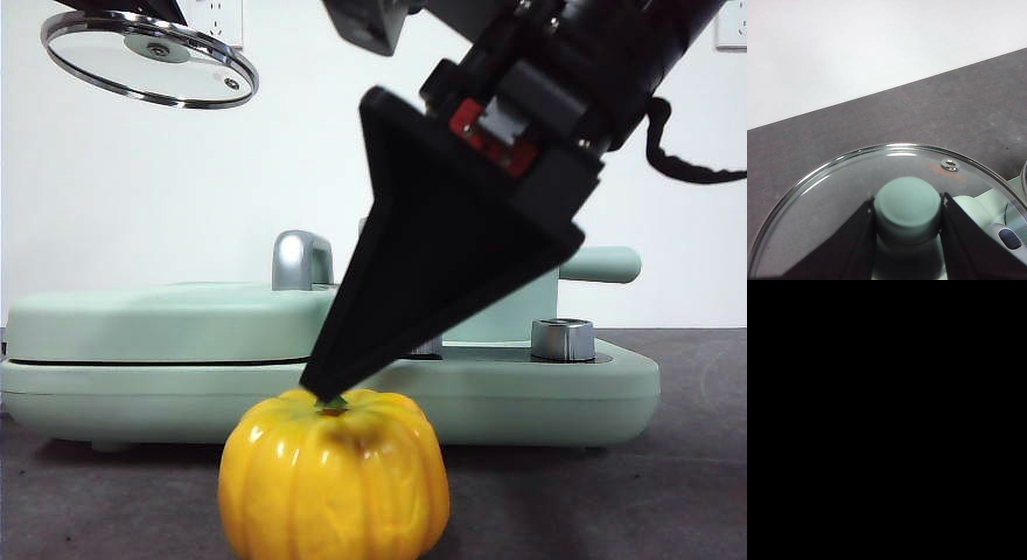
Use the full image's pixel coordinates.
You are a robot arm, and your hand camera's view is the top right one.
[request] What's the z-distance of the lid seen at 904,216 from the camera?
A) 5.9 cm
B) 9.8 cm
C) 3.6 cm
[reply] B
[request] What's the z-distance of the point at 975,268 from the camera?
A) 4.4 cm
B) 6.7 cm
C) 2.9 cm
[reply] B
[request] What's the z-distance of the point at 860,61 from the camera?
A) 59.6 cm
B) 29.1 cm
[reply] A
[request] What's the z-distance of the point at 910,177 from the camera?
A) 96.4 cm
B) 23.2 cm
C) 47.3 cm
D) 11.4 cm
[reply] D
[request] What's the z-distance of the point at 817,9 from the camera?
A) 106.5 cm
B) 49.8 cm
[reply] B
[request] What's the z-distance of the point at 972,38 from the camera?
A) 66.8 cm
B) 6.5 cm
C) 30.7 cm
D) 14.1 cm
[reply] A
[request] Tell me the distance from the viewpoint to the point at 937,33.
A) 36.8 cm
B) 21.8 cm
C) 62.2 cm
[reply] C
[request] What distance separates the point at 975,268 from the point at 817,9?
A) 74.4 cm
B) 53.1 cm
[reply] B
